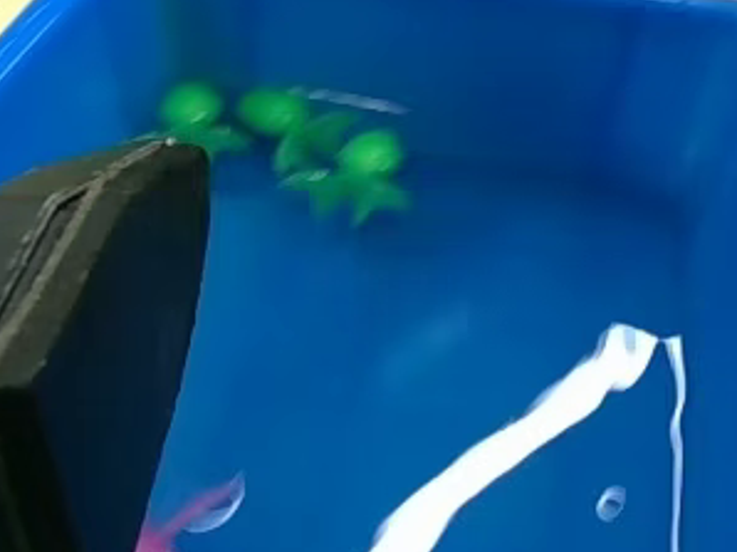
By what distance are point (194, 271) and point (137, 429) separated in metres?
0.02

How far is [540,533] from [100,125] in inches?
6.35

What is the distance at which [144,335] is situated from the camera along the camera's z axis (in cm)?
7.8

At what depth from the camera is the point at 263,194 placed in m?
0.29

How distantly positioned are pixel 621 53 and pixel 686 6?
22 millimetres

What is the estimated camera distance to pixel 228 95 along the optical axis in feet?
1.00

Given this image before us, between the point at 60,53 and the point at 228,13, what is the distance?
0.191ft

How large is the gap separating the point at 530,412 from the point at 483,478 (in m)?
0.02

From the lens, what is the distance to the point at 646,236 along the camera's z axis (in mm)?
278

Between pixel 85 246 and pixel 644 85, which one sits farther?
pixel 644 85

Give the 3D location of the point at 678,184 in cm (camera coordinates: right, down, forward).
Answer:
(9.1, -2.7, 27.9)

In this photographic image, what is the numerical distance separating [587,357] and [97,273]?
193mm

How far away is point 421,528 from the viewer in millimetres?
212

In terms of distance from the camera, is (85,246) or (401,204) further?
(401,204)

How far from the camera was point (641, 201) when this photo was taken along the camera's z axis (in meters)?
0.29

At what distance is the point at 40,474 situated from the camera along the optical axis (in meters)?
0.06

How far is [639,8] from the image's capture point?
0.841 feet

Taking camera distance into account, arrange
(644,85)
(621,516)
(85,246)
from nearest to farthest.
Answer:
(85,246) → (621,516) → (644,85)

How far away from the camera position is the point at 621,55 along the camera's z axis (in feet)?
0.87

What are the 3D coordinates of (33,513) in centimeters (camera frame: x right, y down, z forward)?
(-2.1, 1.5, 6.5)

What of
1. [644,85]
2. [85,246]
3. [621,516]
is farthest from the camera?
[644,85]

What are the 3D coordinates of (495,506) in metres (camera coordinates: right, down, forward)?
(0.028, 0.051, 0.216)
